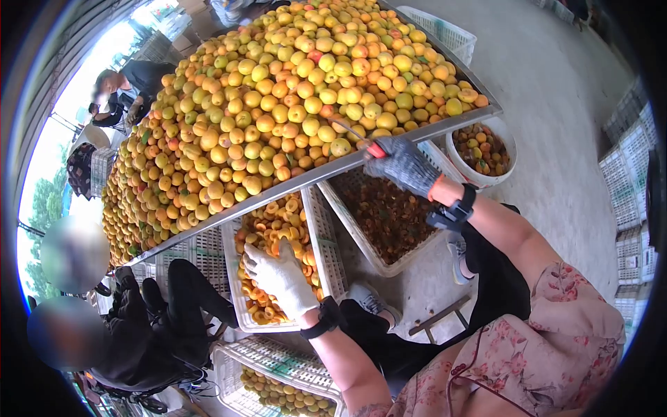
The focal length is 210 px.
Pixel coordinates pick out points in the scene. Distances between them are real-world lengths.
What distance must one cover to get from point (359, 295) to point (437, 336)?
369 mm

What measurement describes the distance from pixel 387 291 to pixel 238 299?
0.55 meters

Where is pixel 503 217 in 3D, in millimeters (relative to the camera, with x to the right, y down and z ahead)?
(251, 29, 251)

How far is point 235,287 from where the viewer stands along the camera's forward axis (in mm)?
627

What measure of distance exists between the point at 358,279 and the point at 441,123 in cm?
62.4

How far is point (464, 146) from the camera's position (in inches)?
24.50

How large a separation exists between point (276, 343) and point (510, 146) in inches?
47.63

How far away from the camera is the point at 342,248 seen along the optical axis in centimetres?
82.9

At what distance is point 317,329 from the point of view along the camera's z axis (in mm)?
288

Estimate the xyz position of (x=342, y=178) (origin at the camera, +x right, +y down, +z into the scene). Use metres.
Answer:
(0.019, -0.084, 0.900)

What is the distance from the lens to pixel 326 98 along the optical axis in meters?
0.46

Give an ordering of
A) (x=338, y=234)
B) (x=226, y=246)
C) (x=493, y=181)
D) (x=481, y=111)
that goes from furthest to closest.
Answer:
(x=338, y=234) → (x=226, y=246) → (x=493, y=181) → (x=481, y=111)

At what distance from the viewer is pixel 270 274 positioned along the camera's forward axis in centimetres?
31.8

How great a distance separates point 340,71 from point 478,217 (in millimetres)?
409

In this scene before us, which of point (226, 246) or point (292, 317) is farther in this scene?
point (226, 246)

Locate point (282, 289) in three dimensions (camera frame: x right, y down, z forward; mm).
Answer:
(-87, 141, 303)

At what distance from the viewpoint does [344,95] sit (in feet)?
1.51

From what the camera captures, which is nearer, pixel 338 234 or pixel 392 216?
pixel 392 216

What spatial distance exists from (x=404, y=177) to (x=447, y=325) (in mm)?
707

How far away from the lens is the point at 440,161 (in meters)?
0.58

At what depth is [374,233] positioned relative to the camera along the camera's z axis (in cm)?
77.4

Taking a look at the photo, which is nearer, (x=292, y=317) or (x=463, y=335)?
(x=292, y=317)

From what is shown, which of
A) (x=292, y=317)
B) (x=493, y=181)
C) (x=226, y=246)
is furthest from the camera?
(x=226, y=246)
